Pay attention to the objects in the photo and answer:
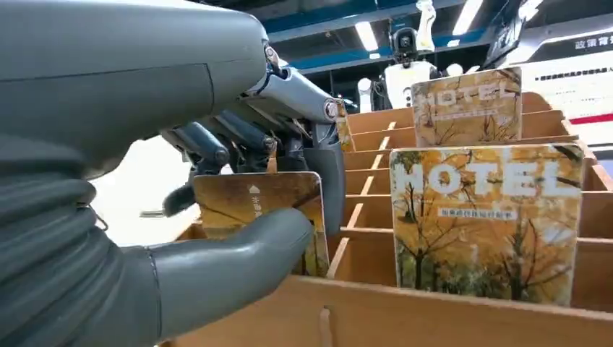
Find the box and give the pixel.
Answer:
[434, 318]

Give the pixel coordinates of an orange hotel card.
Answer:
(249, 207)

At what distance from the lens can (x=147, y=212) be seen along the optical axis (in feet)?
2.093
